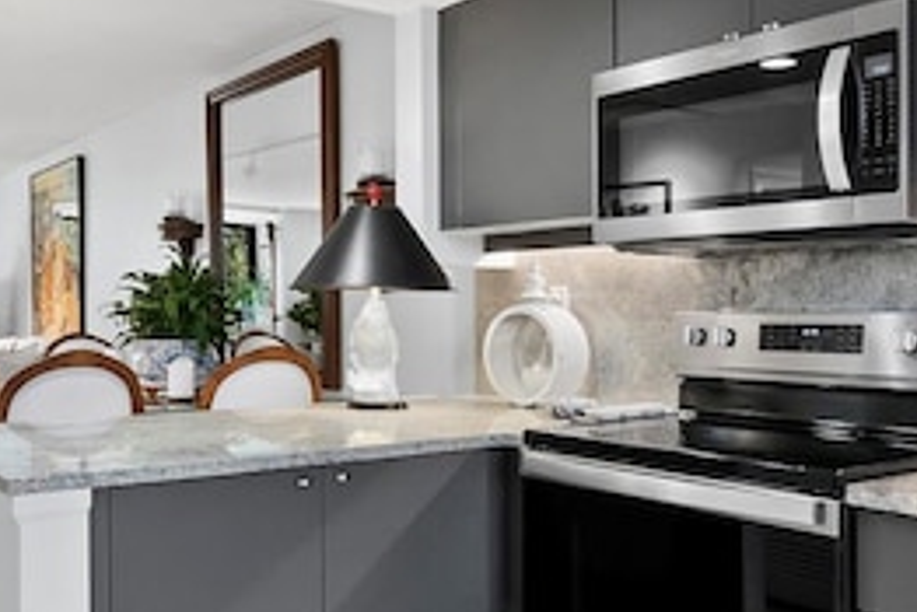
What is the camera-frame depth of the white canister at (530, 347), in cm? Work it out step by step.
Edges: (536, 269), (536, 407)
True size parallel to the image plane ≈ 37.7 cm
Apparent size = 407 - 269 = 138 px
Focal length ≈ 1060 px
Distance = focal length * true size / apparent size = 1060 * 37.7 / 138 = 289.6 cm
